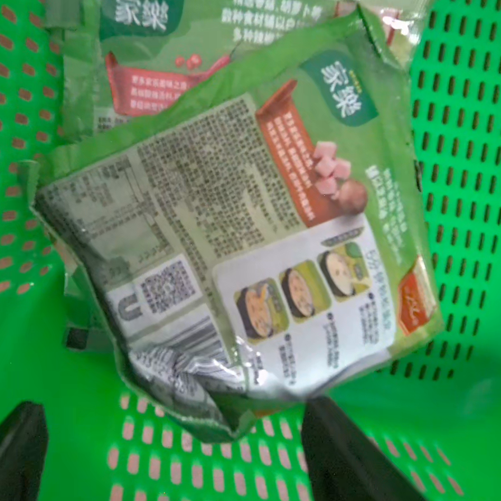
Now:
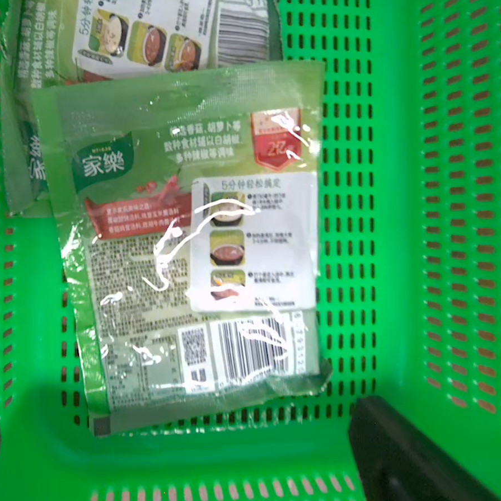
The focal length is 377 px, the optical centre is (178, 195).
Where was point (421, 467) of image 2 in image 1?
on the gripper
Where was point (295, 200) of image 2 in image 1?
moved
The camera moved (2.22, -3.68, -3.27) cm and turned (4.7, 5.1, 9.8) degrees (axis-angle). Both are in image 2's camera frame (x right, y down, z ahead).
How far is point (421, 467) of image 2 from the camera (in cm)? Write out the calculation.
In image 1: it moves with the camera, so can't triangulate
Depth ≈ 6.9 cm
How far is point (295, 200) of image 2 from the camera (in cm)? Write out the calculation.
In image 1: it moved, so can't triangulate
Depth ≈ 18.1 cm
